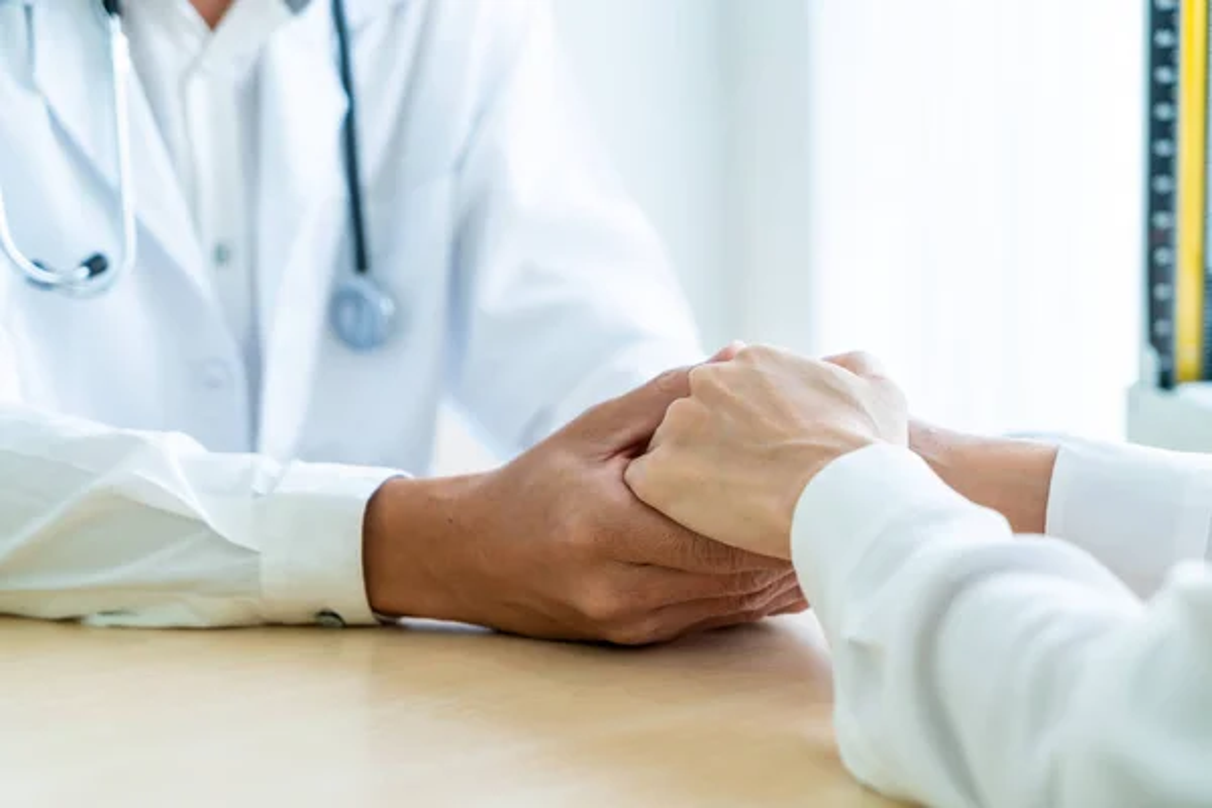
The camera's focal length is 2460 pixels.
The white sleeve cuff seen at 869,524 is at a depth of 1.0 m.
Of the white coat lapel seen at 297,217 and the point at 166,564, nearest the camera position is the point at 166,564.
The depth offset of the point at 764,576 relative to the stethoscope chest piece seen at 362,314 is -0.4 m.
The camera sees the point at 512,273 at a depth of 1.7 m.
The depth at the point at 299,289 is 1.7 m.
